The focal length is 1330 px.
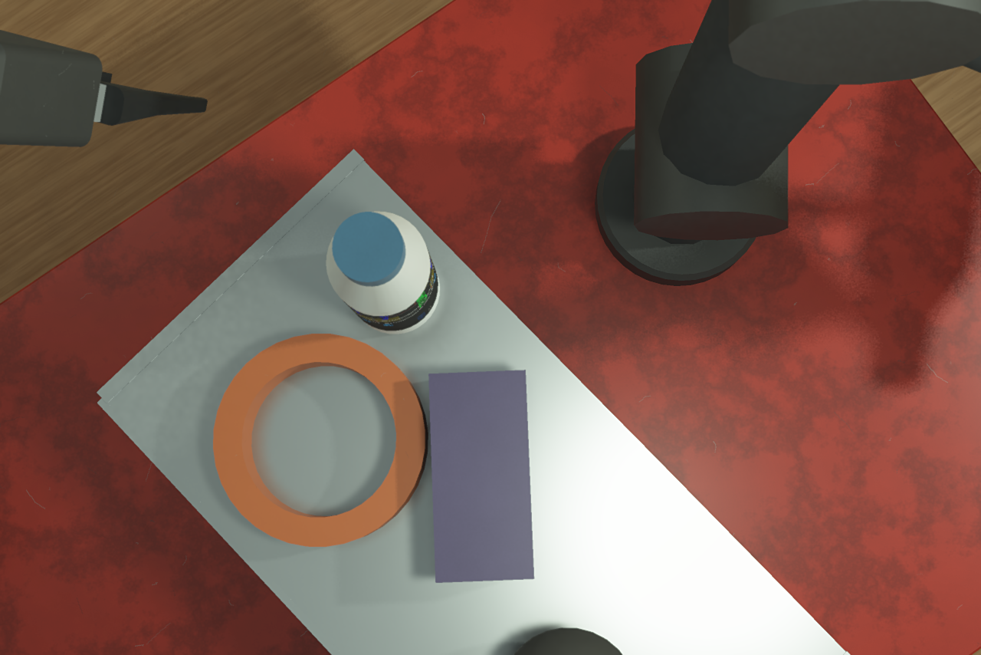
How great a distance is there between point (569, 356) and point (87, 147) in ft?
2.90

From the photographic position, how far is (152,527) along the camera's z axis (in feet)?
3.23

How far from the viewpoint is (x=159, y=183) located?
5.349 feet

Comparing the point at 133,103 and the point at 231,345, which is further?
the point at 231,345

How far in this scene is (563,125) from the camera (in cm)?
101.4

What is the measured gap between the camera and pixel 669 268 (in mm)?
965

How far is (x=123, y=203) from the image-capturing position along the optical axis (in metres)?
1.63

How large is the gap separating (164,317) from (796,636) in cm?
54.9

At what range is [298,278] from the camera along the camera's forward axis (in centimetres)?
68.6

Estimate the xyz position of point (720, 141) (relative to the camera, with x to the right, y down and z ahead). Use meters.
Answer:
(0.119, -0.096, 0.690)

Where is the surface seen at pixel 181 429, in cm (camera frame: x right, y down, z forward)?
(-15.8, 5.2, 67.9)

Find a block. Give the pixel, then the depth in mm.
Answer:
[480,476], 636 mm

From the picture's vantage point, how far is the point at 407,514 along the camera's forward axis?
0.67m

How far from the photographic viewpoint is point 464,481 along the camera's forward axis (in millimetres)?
636

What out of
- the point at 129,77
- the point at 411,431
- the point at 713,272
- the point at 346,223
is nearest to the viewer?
the point at 346,223

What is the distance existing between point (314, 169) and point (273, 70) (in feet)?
2.21

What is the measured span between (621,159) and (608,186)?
23 mm

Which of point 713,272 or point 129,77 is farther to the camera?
point 129,77
